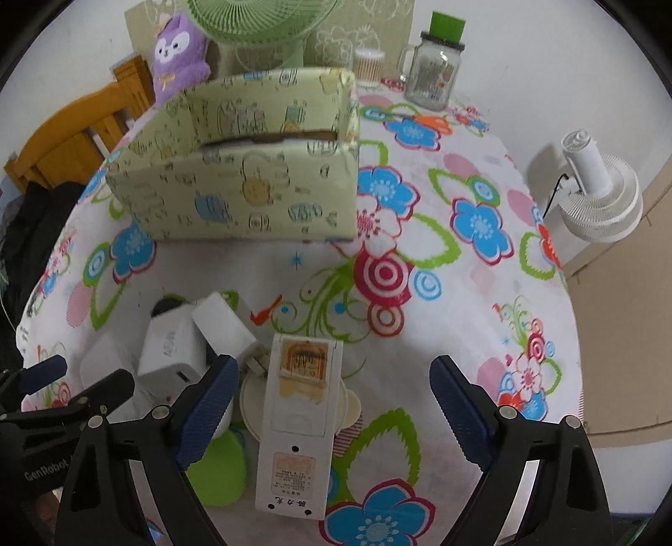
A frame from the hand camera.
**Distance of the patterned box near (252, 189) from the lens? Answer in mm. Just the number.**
152

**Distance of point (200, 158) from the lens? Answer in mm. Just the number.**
127

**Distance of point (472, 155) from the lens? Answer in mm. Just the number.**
294

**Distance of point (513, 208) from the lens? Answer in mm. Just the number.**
257

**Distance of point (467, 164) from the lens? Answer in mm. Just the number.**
282

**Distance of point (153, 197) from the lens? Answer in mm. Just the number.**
154

